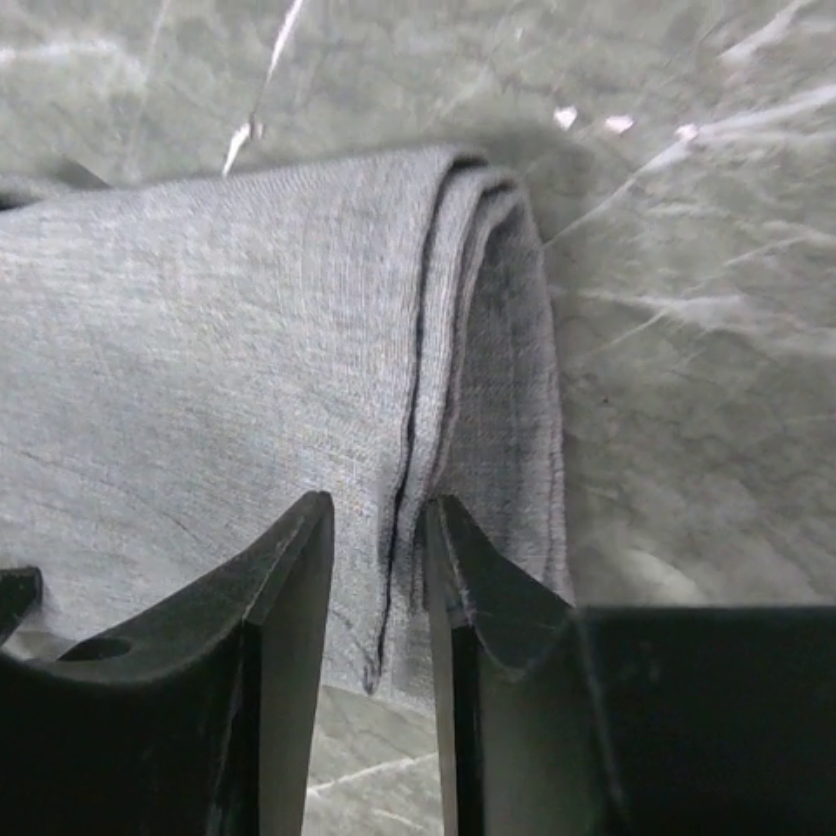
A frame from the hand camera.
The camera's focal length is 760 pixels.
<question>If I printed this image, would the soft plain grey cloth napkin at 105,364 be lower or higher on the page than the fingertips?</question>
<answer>higher</answer>
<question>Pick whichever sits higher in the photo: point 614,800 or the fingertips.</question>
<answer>the fingertips</answer>
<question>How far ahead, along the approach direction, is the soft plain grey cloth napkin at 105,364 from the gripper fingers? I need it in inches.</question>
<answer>2.4 inches</answer>
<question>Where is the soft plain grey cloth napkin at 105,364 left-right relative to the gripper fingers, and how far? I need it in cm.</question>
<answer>left 7.7 centimeters</answer>
